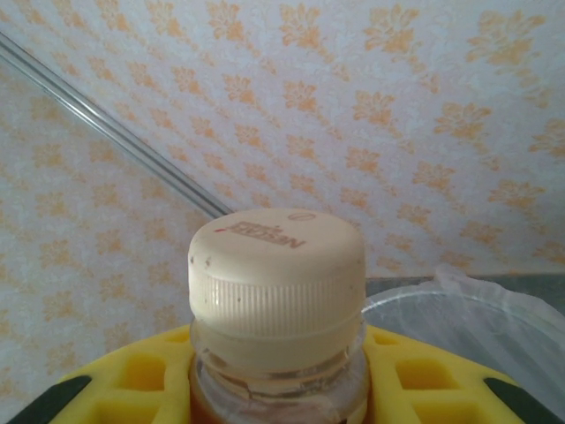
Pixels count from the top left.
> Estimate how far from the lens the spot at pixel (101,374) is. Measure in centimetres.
About 6.4 centimetres from the camera.
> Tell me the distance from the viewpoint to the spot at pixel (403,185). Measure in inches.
Looks like 19.0 inches.
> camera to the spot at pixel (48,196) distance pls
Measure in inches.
25.2 inches or so.
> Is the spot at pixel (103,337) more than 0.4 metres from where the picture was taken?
yes
